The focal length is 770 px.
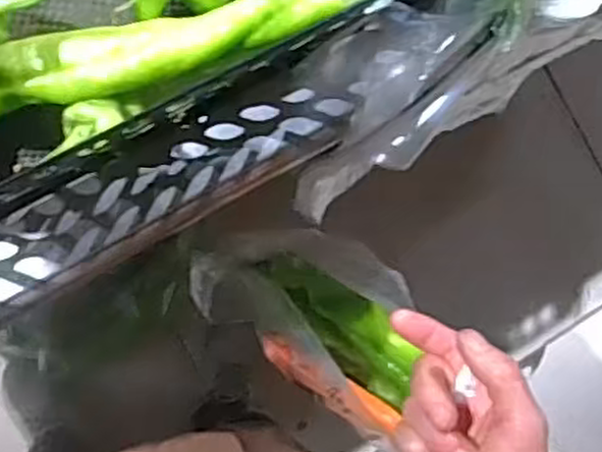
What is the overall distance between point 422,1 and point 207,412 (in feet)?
3.02

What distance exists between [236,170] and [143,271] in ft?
2.55

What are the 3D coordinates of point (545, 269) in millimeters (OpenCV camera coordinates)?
(458, 76, 1463)

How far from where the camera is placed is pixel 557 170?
1435 millimetres

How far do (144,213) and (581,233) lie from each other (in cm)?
115.0

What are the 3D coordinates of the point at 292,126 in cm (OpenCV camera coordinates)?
(-0.6, -6.7, 50.7)

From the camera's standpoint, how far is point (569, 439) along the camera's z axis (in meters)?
1.52

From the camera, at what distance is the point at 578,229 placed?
145.6 cm

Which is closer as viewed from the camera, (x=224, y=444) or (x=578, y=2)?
(x=578, y=2)

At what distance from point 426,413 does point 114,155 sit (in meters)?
0.25

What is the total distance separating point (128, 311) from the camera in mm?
1246

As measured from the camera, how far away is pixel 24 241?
0.48 metres

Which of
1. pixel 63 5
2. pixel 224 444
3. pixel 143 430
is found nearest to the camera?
pixel 63 5

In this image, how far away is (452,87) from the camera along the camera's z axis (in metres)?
0.53

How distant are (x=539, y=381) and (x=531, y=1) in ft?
3.74

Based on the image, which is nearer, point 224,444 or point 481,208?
point 224,444

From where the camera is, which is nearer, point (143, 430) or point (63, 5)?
point (63, 5)

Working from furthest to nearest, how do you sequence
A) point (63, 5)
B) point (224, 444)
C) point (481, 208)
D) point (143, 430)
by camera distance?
1. point (481, 208)
2. point (143, 430)
3. point (224, 444)
4. point (63, 5)

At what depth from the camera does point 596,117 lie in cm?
143.7

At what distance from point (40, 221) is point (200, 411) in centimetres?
84.6

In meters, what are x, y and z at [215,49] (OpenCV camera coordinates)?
(-0.049, -0.102, 0.430)

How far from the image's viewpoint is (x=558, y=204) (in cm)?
144.4

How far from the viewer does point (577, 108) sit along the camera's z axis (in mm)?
1418
